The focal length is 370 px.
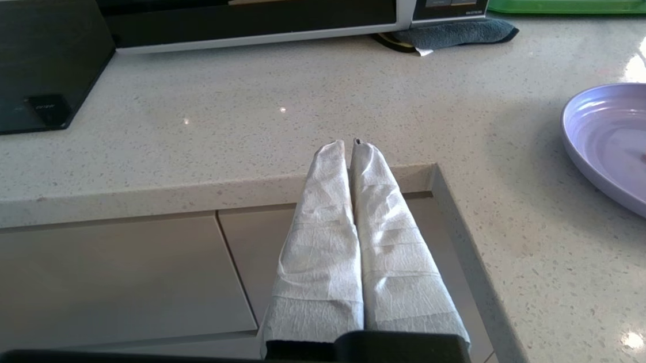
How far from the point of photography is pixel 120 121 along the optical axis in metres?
0.412

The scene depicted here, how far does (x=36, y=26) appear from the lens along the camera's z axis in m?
0.584

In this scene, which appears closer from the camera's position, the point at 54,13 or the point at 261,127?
the point at 261,127

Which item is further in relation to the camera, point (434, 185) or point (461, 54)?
point (461, 54)

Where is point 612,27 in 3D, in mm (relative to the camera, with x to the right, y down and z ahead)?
(417, -221, 536)

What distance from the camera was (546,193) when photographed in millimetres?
322

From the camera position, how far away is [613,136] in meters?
0.363

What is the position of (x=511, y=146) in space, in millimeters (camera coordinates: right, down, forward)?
(184, -35, 365)

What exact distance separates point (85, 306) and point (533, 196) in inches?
22.00

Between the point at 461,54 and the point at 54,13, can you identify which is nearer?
the point at 461,54

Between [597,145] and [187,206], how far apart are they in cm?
39.7

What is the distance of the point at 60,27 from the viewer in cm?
58.0

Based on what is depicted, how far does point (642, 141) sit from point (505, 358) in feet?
0.867

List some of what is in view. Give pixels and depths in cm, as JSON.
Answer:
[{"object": "microwave", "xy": [263, 17], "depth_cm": 45.3}, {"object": "plate", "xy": [625, 145], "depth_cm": 35.6}]

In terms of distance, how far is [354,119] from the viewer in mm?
401

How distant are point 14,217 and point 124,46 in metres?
0.239

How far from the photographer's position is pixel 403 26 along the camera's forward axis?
48.2 cm

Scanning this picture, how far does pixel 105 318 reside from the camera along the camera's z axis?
530 mm
